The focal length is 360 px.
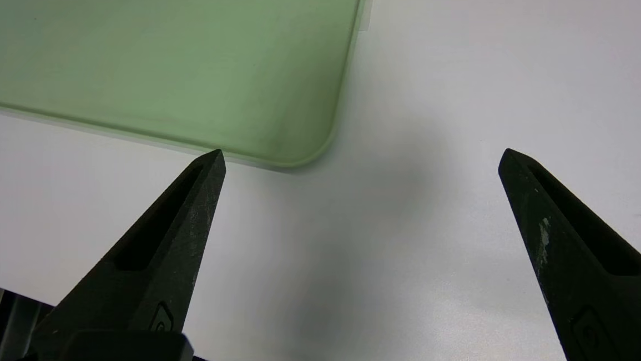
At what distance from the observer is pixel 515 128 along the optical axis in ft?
0.74

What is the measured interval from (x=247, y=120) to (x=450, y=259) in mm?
169

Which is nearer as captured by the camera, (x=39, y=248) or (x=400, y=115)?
(x=400, y=115)

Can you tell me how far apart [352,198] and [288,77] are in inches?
3.92

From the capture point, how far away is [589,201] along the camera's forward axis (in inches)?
8.32

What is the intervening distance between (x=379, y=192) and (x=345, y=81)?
82 millimetres

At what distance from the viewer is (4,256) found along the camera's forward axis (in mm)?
301

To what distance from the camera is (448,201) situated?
0.752 feet

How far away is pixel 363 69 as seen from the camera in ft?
0.83

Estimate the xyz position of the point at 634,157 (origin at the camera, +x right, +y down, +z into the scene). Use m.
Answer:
(0.188, -0.014, 0.209)

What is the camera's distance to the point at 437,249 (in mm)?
227

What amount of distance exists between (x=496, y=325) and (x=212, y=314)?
7.36 inches

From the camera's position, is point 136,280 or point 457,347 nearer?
point 136,280

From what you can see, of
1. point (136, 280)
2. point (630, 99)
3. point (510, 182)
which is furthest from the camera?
point (630, 99)

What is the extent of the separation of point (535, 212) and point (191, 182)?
0.305 feet

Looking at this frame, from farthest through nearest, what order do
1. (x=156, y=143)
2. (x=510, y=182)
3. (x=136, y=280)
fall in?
1. (x=156, y=143)
2. (x=510, y=182)
3. (x=136, y=280)

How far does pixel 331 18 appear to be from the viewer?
0.26 m

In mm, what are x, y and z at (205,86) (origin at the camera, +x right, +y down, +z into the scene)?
(-88, -71, 276)

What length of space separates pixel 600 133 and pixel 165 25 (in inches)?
12.61

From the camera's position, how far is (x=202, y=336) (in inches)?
10.04

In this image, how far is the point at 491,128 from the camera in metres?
0.23

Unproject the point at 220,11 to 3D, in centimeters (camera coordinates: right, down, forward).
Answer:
(-7.8, -13.2, 28.0)

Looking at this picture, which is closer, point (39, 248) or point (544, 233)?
point (544, 233)
